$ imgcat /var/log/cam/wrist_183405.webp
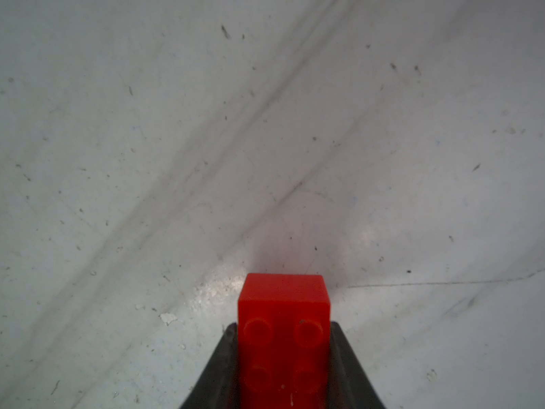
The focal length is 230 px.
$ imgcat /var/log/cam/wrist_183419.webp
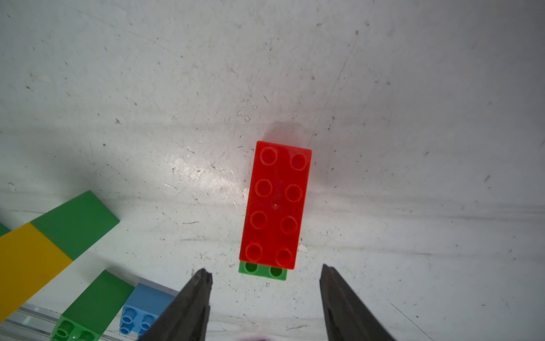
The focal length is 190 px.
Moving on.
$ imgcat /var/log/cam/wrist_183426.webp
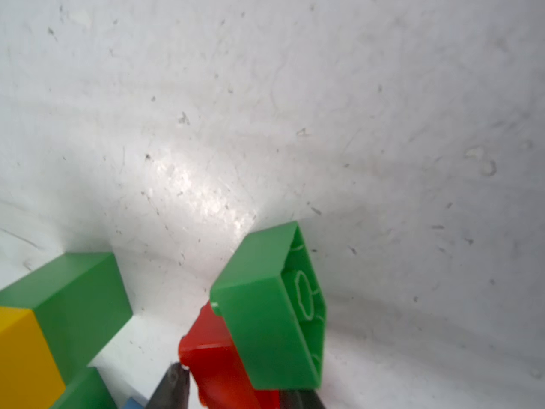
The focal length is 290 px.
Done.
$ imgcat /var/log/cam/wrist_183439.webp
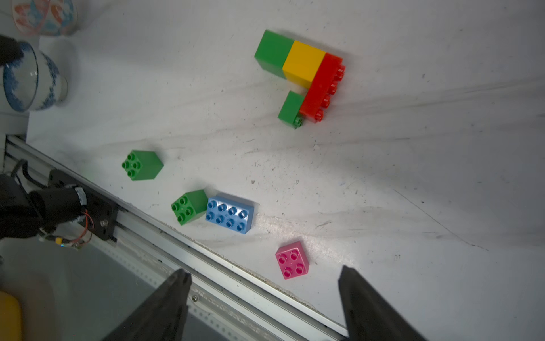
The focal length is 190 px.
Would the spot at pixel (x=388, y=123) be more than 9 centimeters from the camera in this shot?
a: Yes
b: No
a

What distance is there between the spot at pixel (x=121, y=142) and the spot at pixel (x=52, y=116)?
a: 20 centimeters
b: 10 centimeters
a

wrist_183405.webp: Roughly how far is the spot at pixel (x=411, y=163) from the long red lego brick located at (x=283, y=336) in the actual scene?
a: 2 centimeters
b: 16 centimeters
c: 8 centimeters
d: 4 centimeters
c

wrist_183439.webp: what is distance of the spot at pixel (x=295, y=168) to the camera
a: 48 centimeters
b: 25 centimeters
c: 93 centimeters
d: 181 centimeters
b

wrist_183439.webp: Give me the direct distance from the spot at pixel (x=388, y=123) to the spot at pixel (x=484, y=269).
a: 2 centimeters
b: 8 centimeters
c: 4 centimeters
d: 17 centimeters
d

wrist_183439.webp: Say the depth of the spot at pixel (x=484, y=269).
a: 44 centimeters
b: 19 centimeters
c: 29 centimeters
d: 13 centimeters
b

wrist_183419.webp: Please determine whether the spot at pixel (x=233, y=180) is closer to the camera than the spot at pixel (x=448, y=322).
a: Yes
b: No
a

